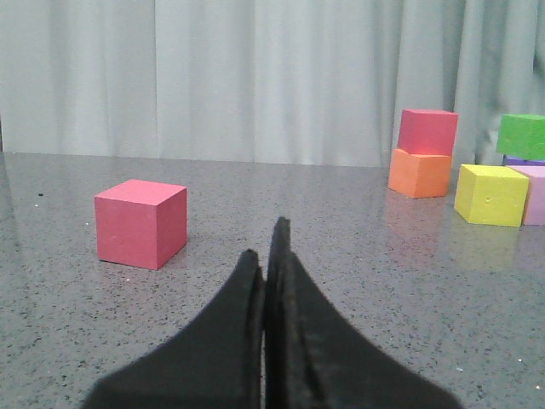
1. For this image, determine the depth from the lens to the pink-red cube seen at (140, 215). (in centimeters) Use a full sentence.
The estimated depth of the pink-red cube seen at (140, 215) from the camera is 35.7 centimeters.
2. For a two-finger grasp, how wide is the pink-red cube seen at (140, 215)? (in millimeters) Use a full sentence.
Measured across, the pink-red cube seen at (140, 215) comes to 80 millimeters.
